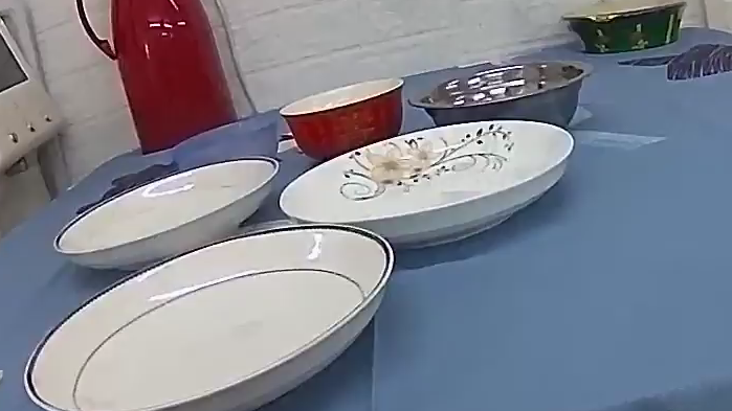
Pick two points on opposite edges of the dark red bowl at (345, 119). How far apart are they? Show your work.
Real span ≈ 9.3 cm
Opposite edges: (293, 135), (402, 99)
Apparent span = √((402 - 293)² + (135 - 99)²) = 115 px
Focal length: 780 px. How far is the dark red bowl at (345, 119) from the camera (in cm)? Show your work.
Distance = focal length × real span / apparent span = 780 × 9.3 / 115 = 63.1 cm
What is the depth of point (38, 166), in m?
1.02
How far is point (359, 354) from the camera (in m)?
0.33
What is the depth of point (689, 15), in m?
1.05
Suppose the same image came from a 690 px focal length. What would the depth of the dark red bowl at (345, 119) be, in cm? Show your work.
Distance = focal length × real span / apparent span = 690 × 9.3 / 115 = 55.8 cm
